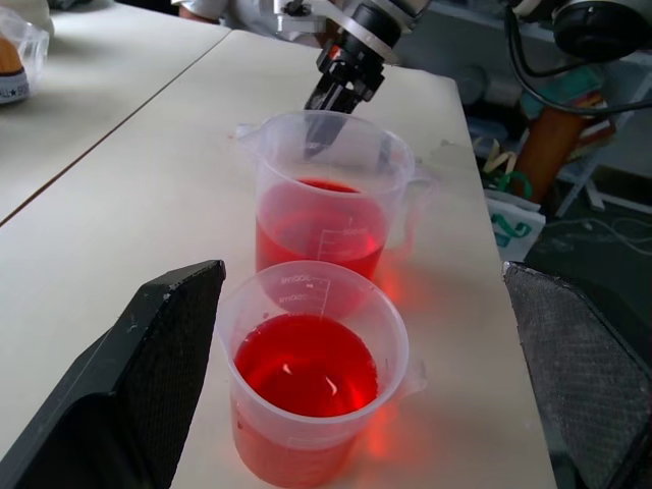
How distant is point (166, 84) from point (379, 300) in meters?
0.43

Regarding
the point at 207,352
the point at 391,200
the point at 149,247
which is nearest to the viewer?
the point at 207,352

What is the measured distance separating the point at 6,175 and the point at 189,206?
14.4 cm

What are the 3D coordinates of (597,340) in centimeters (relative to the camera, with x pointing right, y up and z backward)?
(4.5, -1.6, -6.6)

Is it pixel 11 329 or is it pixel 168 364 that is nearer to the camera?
pixel 168 364

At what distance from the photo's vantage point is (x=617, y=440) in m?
0.06

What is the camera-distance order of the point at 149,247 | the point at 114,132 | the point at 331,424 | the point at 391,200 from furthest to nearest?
the point at 114,132
the point at 149,247
the point at 391,200
the point at 331,424

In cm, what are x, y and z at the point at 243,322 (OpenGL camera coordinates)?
(-3.6, -3.3, -17.5)

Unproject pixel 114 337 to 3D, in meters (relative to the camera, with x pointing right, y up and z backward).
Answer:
(-0.034, -0.015, -0.064)

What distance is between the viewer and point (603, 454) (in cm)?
6.5

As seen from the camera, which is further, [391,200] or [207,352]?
[391,200]

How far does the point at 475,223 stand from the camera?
1.189 ft

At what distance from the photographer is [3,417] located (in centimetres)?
18.7

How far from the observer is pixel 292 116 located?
242 millimetres

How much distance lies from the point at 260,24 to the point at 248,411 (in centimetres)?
101.1

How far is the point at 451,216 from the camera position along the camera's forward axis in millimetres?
364

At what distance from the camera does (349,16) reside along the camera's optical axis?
0.30 metres

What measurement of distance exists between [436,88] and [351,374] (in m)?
0.56

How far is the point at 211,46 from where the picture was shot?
0.60 metres

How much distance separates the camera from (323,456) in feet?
0.52

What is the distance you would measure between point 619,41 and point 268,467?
1.128ft

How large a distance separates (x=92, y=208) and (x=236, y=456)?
0.22m

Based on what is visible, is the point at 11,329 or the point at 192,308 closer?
the point at 192,308
